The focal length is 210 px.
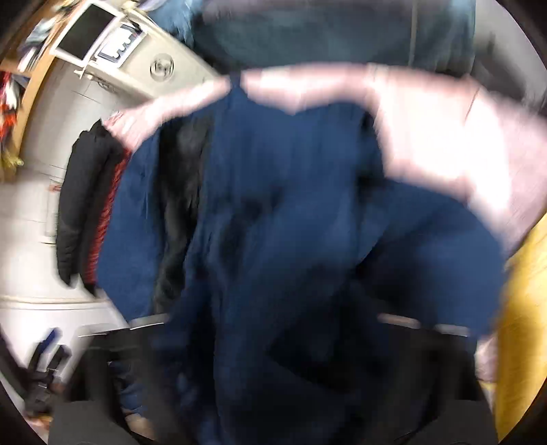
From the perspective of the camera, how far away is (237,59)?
1041mm

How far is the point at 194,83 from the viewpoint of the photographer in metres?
0.901

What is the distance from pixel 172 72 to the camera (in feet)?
2.533

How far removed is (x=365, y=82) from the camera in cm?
27.0

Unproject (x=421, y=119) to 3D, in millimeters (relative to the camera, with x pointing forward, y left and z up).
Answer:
(227, -229, 164)

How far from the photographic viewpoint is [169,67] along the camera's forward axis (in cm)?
74.7

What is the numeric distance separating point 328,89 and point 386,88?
10.4 cm

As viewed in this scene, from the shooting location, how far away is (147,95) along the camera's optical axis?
2.516 feet

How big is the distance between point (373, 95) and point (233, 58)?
1.293 metres

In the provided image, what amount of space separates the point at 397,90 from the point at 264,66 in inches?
41.16

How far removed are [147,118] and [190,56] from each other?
0.565m

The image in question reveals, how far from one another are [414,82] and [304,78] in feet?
0.677

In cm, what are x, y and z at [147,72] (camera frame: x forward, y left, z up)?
(68.4, 60.6, 76.5)

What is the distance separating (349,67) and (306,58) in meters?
0.631

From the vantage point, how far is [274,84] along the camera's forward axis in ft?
1.120

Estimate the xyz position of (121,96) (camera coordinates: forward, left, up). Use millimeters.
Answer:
(799, 855, 752)

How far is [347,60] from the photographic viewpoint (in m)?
0.599

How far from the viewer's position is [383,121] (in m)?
0.253
